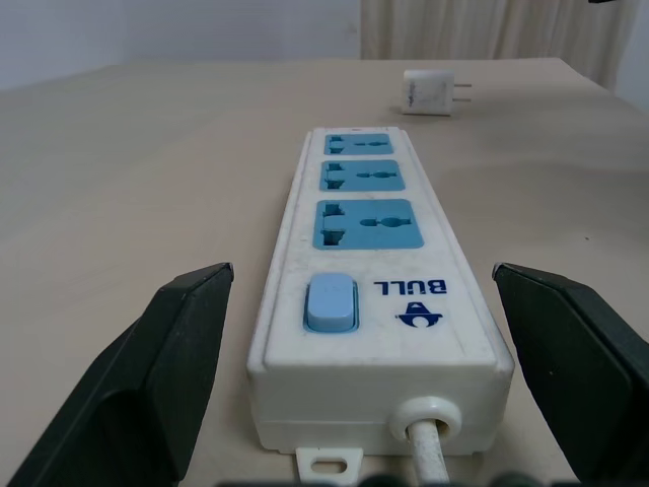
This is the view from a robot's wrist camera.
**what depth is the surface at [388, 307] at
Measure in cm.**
About 9.9 cm

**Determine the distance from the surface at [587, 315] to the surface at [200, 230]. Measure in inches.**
About 7.3 in

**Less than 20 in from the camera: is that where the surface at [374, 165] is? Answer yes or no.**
Yes

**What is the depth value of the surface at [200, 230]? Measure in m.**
About 0.216 m

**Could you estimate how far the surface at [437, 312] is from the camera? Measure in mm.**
About 98 mm

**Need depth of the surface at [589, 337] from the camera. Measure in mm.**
About 67 mm

